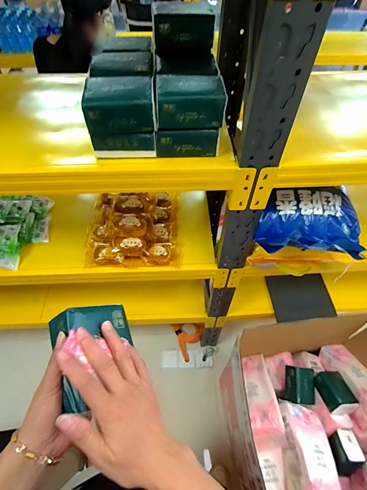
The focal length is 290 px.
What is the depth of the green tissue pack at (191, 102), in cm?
51.2
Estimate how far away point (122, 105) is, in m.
0.471
